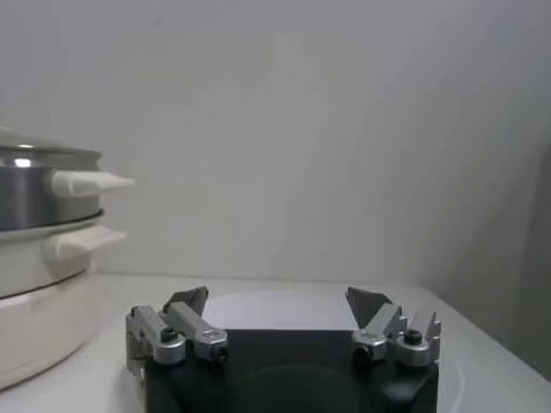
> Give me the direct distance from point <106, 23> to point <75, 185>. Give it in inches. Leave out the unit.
17.7
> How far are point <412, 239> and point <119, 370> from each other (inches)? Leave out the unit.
21.4
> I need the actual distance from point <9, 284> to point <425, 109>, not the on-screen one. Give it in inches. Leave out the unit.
26.1
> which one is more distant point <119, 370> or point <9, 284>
point <119, 370>
